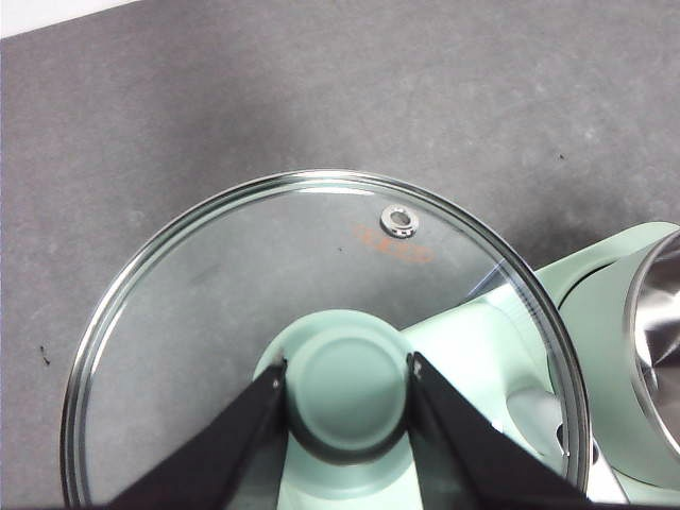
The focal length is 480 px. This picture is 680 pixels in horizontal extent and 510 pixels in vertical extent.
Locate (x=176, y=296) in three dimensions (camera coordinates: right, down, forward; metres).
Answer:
(-0.131, 0.032, 0.370)

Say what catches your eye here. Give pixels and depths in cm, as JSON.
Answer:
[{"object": "lid", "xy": [213, 319], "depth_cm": 36.9}]

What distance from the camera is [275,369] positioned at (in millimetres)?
111

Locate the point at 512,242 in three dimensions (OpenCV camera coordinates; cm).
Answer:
(14.1, -1.1, 41.4)

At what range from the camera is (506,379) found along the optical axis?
0.291 metres

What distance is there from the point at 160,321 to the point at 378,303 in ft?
0.549

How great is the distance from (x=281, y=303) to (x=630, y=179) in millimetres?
334

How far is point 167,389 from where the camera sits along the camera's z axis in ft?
1.160

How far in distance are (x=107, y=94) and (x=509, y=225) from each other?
0.364 metres

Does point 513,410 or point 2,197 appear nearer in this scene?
point 513,410

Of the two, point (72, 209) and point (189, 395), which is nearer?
point (189, 395)

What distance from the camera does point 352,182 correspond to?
6.52 inches

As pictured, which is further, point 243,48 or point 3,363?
point 243,48

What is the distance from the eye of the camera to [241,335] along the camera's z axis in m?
0.371

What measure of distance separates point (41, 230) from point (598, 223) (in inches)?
18.19

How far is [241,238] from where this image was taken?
37.9 centimetres

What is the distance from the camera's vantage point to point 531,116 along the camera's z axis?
0.452 metres

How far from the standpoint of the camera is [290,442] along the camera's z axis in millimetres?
110
